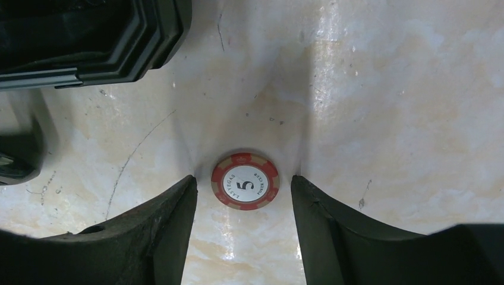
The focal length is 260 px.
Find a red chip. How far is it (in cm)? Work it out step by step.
Position in the image: (245, 181)
Endpoints: (211, 181), (279, 181)
Apparent size = 279 - 211 = 68 px
True size ≈ 4.0 cm
Depth = focal length × true size / apparent size = 260 × 4.0 / 68 = 15.3 cm
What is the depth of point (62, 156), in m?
0.15
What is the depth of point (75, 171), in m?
0.15
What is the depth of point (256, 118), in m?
0.13
